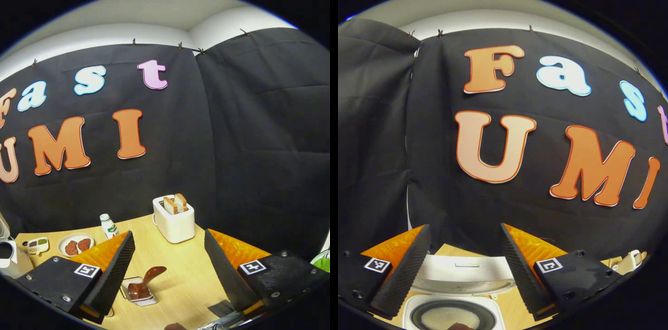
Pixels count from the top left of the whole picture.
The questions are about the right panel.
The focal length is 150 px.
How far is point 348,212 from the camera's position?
304mm

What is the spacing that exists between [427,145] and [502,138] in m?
0.382

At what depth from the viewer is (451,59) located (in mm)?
554

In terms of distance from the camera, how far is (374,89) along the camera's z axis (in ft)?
1.186

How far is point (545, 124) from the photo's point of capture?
20.47 inches

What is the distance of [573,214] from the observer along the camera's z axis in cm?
52.4

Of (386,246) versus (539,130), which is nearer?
(386,246)

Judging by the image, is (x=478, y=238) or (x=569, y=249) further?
(x=478, y=238)

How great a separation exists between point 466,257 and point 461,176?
53.5 centimetres

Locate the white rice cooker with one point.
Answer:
[451,312]

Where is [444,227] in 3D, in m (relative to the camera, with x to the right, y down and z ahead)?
(-0.331, 0.432, 0.761)

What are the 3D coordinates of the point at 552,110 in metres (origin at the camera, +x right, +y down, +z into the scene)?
(0.201, -0.231, 0.508)

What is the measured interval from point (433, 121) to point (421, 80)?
0.972 feet

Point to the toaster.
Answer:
(629, 261)

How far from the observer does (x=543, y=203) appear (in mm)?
553

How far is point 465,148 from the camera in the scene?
24.02 inches

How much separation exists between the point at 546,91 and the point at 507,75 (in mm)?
184

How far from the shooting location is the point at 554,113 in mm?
507

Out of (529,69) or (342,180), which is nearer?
(342,180)
